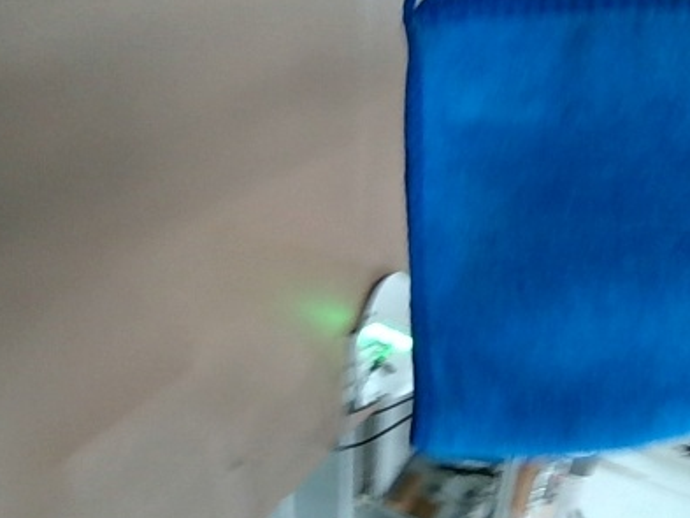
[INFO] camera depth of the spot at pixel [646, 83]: 0.196 m
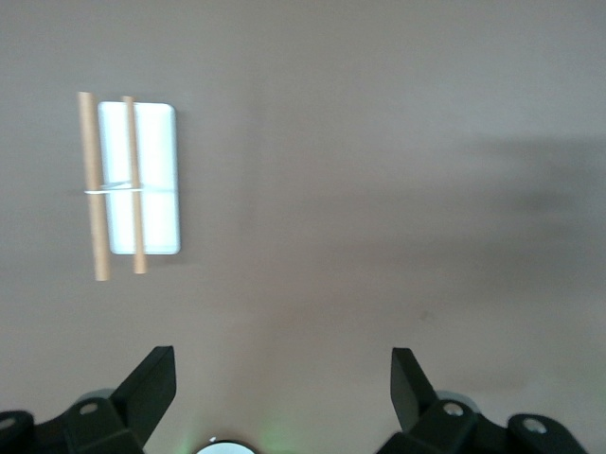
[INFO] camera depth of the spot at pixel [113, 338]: 0.642 m
